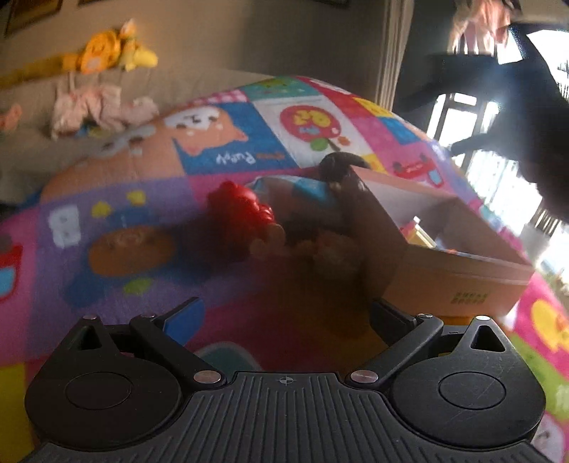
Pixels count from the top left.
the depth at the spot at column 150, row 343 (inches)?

3in

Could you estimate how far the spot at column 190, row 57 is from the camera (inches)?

44in

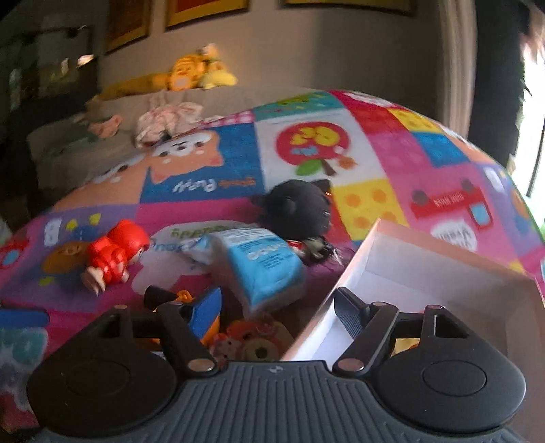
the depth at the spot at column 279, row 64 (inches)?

47in

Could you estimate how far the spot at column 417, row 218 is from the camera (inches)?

13in

